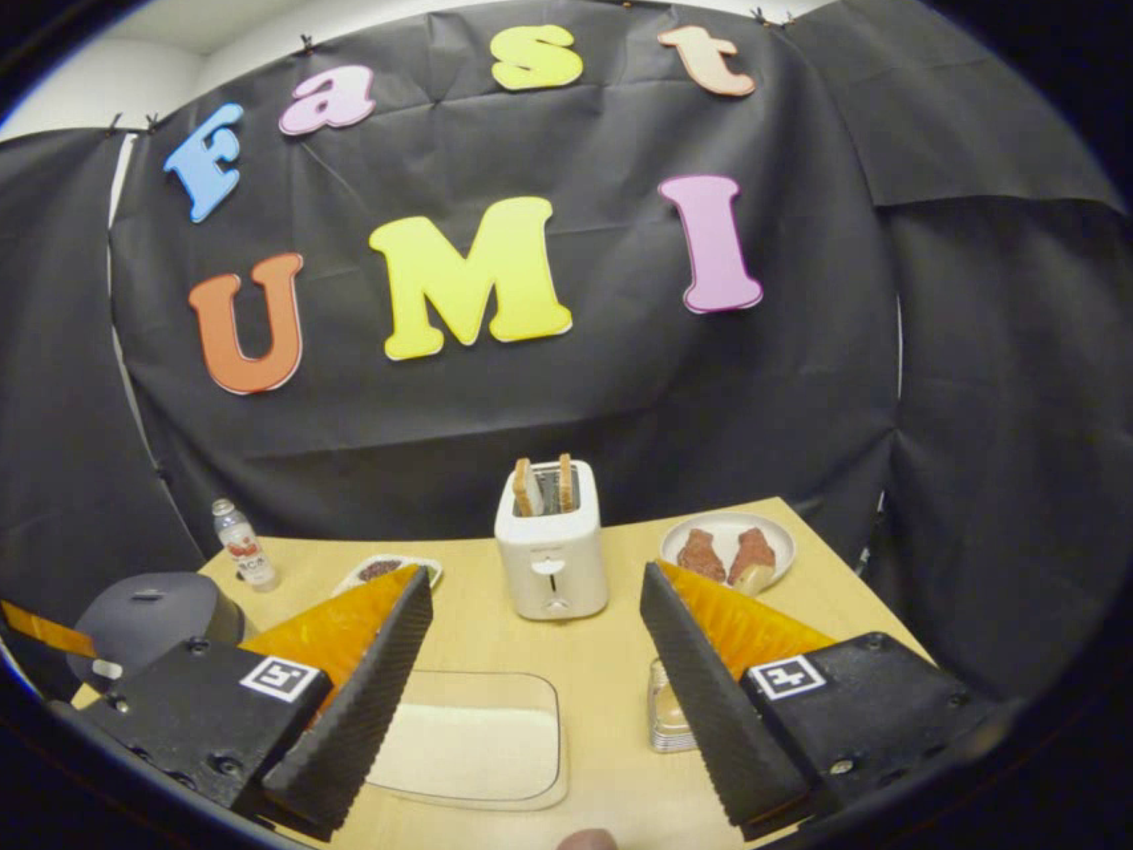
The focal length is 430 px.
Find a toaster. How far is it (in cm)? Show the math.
Location: (549, 545)
Opposite edges: (499, 548), (598, 537)
Apparent size = sqrt((598 - 499)^2 + (548 - 537)^2) = 100 px
Real size: about 11.5 cm
Distance from the camera = focal length * real size / apparent size = 430 * 11.5 / 100 = 49.5 cm
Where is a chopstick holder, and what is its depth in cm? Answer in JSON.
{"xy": [667, 716], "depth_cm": 26.6}
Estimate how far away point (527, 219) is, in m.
0.75
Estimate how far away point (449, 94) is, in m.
0.67
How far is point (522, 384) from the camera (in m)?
0.80
